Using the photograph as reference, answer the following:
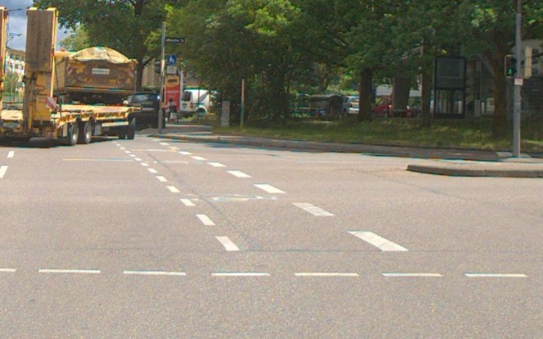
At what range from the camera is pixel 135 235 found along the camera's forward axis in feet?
36.9

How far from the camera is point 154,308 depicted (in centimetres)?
782

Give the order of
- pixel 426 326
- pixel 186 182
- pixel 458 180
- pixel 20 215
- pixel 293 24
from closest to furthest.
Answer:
pixel 426 326
pixel 20 215
pixel 186 182
pixel 458 180
pixel 293 24

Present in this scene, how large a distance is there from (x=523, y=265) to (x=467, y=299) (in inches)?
69.8

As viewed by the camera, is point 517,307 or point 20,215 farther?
point 20,215

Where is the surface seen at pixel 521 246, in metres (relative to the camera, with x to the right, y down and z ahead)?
(2.39, 0.69, 11.24)

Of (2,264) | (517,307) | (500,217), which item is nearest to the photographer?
(517,307)

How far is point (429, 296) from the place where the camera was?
8.43 meters

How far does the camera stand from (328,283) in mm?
8916

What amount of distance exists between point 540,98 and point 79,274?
148 ft

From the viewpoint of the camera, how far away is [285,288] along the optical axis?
27.8ft

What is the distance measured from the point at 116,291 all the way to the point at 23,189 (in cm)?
810

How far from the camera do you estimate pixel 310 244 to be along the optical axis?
36.2 ft

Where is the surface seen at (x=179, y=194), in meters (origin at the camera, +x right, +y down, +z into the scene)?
(-1.31, 0.35, 15.92)

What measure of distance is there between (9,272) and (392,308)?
2997 millimetres

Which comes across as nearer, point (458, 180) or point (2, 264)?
point (2, 264)

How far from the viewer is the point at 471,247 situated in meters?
10.9

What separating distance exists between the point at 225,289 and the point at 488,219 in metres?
5.89

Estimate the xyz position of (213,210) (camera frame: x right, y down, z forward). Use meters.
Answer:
(-0.71, 0.48, 13.85)

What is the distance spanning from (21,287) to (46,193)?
7477mm

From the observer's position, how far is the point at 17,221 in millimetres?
11974

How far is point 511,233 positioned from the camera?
475 inches

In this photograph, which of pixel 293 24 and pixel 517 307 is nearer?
pixel 517 307
